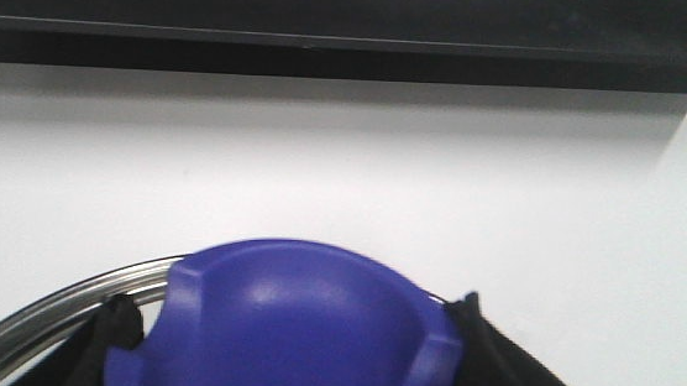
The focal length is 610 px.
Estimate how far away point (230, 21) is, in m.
0.312
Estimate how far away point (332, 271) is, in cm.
12.1
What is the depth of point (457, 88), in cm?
41.2
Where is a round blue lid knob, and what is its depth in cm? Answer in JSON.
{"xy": [293, 365], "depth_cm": 11.1}
